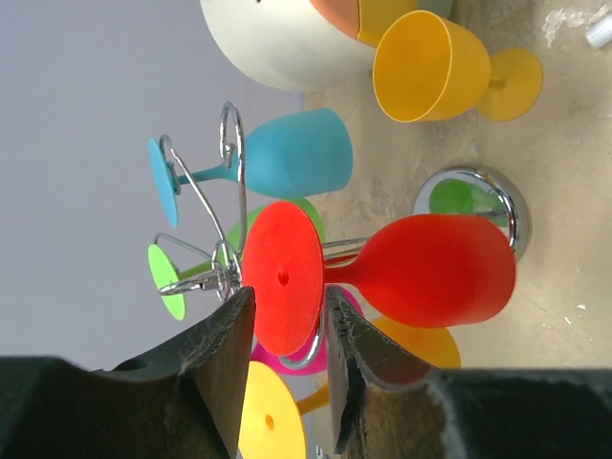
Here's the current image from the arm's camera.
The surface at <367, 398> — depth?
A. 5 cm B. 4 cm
A
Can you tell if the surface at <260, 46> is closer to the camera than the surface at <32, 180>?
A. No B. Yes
B
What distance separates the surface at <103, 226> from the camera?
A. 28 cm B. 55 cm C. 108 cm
B
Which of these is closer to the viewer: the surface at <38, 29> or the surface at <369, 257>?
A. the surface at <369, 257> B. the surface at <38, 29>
A
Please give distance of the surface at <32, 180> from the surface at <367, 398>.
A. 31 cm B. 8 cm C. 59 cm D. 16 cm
C
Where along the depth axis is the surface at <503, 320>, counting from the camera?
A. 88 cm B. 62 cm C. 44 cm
C
